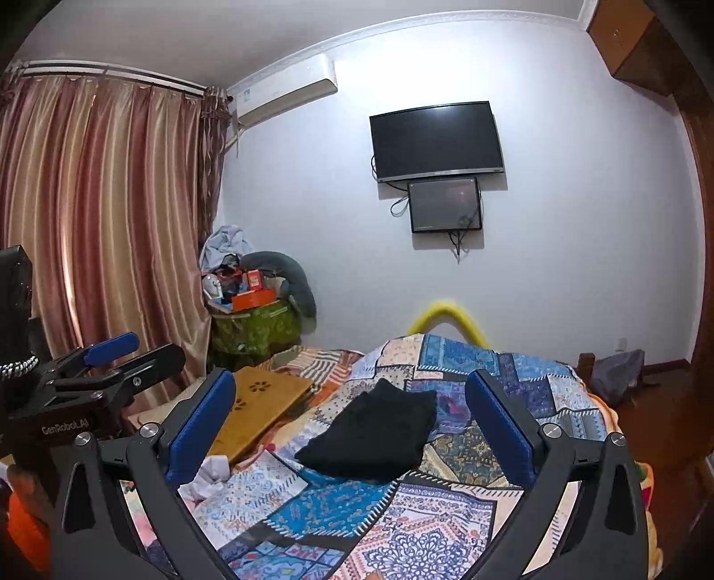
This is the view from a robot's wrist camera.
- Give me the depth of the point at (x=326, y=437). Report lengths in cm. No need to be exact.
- about 55 cm
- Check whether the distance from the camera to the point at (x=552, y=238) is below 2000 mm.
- yep
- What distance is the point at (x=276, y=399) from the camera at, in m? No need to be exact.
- about 0.83 m
